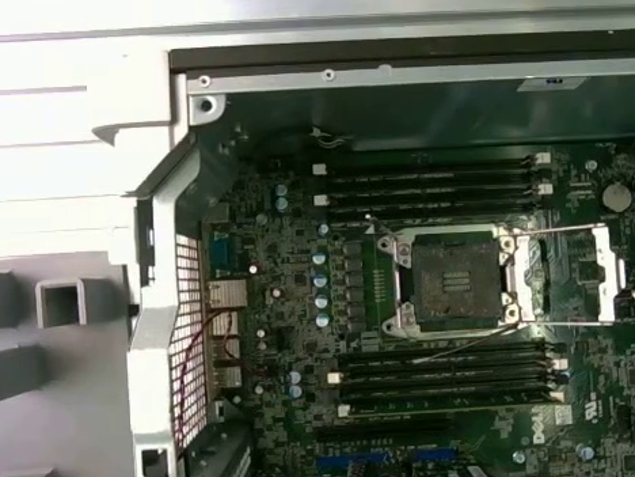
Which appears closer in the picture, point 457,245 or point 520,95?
point 520,95

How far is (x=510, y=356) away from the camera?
35.1 cm

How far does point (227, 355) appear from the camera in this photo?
0.345 meters

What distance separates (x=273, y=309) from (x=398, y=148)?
137mm

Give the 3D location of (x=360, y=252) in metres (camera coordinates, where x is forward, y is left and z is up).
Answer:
(0.358, -0.029, -0.009)

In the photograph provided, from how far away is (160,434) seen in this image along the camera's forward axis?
0.685ft

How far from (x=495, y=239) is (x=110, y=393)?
0.937ft

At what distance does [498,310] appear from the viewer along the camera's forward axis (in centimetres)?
35.3

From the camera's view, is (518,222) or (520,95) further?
(518,222)

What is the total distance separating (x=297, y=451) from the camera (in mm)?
354

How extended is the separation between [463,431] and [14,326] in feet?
1.044

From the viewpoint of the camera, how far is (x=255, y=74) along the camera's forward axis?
0.220 m

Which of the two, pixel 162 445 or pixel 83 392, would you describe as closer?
pixel 162 445

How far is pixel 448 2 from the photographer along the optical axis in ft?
1.288

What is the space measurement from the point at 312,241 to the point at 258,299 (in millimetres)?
53

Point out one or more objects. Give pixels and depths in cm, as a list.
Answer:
- dark square socket (455, 276): 35.7 cm

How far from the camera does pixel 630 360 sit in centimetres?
35.1

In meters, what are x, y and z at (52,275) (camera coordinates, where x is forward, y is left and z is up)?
(0.385, 0.186, -0.026)
